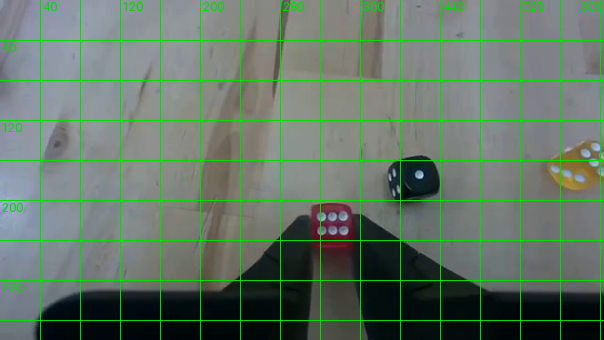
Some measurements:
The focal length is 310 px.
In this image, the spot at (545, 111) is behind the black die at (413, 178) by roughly 20 mm.
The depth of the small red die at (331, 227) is 102 mm.
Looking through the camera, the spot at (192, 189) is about 115 mm away.
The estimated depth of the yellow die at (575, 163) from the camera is 109 mm.
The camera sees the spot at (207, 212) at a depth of 113 mm.
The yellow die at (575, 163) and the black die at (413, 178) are 61 mm apart.
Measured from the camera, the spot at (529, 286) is 105 mm away.
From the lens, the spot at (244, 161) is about 118 mm away.
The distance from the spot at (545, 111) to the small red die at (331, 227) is 102 mm.
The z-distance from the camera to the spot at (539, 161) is 118 mm.
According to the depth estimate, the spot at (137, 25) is 136 mm from the camera.
